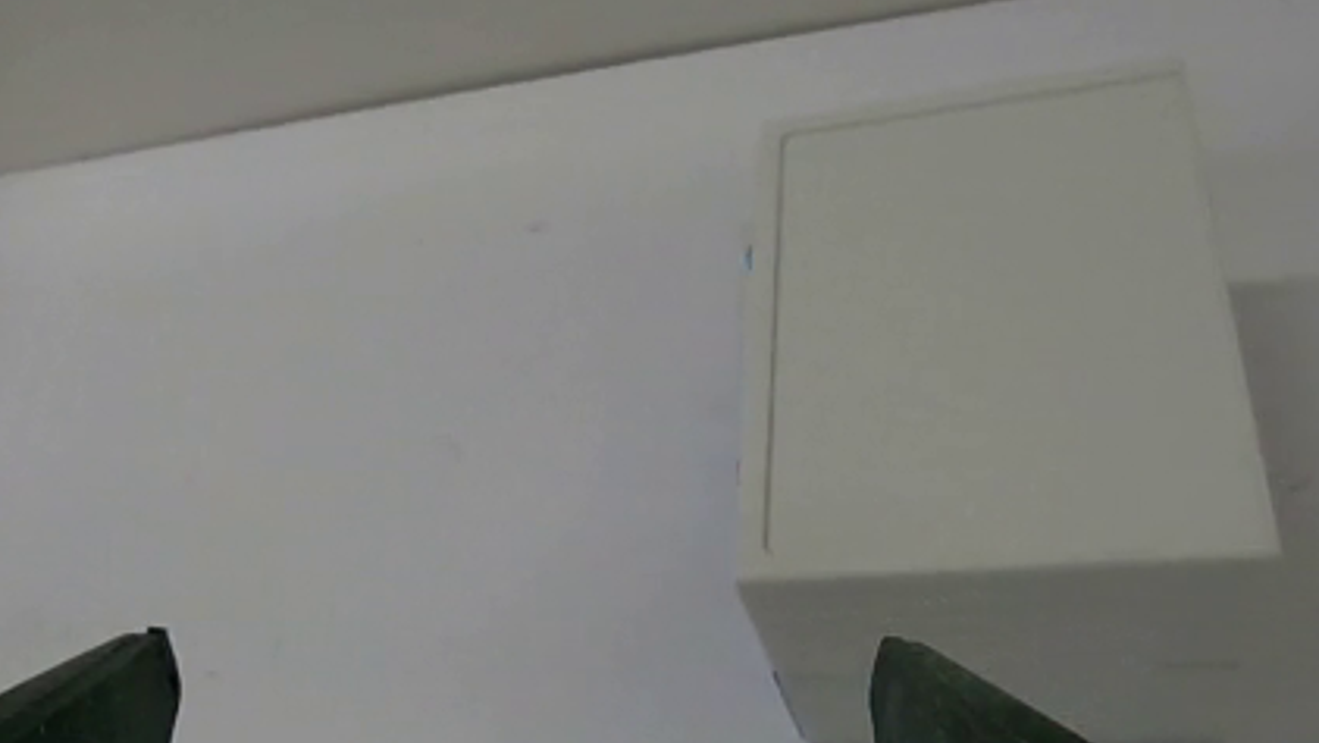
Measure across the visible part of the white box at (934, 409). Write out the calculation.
Real size ≈ 16.8 cm
Edge pixels: (748, 411), (1249, 406)
Size in pixels = sqrt((1249 - 748)^2 + (411 - 406)^2) = 501 px
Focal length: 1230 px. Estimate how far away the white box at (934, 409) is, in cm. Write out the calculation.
Distance from the camera = focal length * real size / size in pixels = 1230 * 16.8 / 501 = 41.2 cm
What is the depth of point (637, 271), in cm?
74.1
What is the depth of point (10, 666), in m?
0.74
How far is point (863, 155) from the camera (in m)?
0.52
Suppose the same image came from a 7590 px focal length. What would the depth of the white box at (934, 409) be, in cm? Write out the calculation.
Distance from the camera = focal length * real size / size in pixels = 7590 * 16.8 / 501 = 254.5 cm
